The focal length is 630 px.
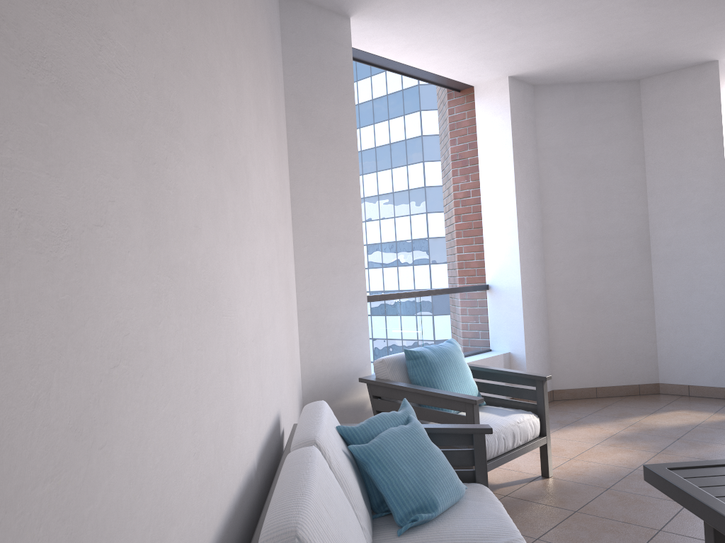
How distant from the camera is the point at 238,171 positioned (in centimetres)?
182

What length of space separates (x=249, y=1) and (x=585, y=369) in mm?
4644

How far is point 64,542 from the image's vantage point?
2.02ft

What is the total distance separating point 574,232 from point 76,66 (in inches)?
218

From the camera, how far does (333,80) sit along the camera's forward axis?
389 cm

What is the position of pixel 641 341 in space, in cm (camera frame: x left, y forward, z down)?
(-256, 577, 64)

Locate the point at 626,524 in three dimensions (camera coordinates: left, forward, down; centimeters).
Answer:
(-124, 295, 119)

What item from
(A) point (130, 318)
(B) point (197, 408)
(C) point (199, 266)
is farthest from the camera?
(C) point (199, 266)

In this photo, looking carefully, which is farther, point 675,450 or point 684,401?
point 684,401

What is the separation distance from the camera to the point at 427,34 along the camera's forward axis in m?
4.39

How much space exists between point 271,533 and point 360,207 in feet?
9.65

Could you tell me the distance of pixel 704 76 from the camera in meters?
5.42

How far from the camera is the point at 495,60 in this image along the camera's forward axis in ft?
16.4

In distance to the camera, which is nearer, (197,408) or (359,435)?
(197,408)

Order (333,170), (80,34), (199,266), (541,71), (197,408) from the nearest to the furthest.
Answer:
(80,34) < (197,408) < (199,266) < (333,170) < (541,71)

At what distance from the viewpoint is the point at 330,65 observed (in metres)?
3.87

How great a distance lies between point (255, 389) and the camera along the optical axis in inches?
73.9

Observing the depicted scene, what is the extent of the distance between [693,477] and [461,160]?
4.01 m

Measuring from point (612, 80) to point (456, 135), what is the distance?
1.51 meters

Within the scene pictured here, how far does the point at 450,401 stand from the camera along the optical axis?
323cm

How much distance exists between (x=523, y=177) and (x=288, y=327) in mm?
3279

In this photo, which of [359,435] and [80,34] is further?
[359,435]

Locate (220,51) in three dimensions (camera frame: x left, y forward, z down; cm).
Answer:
(37, 164, -57)
